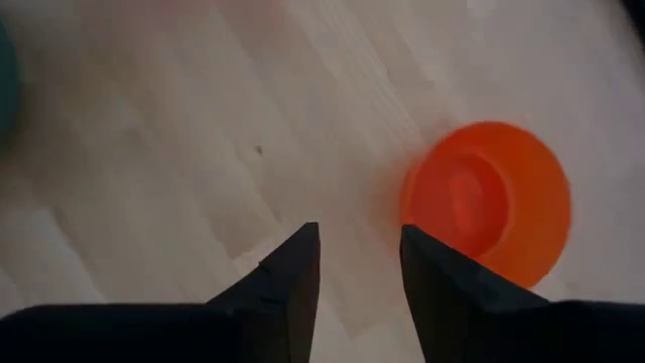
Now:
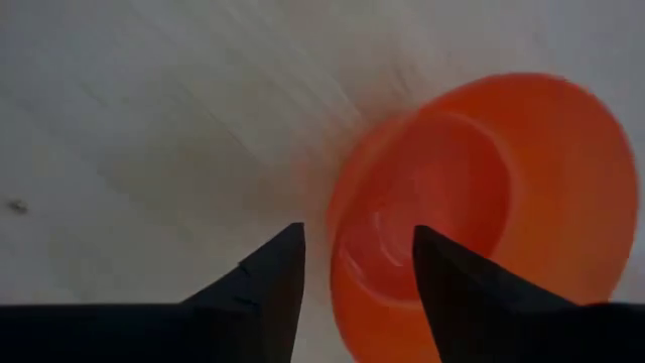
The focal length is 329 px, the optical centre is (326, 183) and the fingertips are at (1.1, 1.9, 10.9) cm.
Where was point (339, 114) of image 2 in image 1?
[412, 135]
